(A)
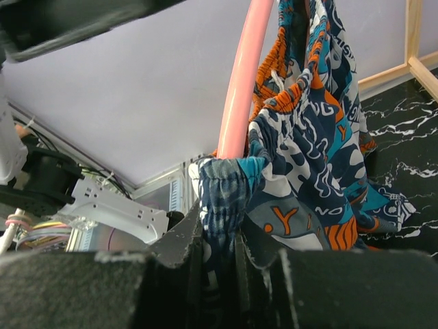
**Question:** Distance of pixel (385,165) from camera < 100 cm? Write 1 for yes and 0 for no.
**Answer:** 1

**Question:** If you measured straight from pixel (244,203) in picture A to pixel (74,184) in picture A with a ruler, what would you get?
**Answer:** 42.9 cm

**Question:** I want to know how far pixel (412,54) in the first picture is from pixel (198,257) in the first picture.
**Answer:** 75.9 cm

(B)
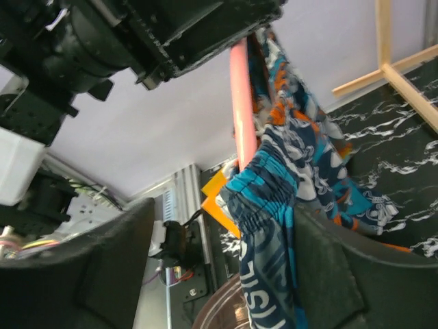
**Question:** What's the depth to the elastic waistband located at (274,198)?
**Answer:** 13.9 cm

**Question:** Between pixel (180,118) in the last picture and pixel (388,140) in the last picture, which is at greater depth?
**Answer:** pixel (180,118) in the last picture

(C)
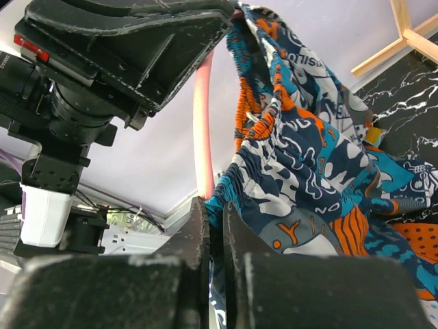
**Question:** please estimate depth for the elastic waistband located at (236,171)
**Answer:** 15.1 cm

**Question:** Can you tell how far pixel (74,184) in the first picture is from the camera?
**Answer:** 44.3 cm

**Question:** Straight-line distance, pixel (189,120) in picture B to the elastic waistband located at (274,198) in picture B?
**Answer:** 64.2 cm

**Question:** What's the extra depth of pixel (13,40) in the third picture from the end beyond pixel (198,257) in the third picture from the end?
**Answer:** 5.5 cm

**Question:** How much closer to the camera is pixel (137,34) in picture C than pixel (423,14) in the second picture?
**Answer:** 46.1 cm

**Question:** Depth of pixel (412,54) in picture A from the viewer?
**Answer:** 61.8 cm

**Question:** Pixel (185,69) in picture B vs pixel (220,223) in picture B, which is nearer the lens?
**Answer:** pixel (185,69) in picture B

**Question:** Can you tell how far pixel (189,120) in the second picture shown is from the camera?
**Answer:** 75.3 cm

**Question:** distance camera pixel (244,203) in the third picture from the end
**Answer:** 9.6 cm

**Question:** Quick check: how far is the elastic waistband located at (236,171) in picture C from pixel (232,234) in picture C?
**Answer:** 6.3 cm

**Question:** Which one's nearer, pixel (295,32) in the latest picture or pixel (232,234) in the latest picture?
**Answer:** pixel (232,234) in the latest picture

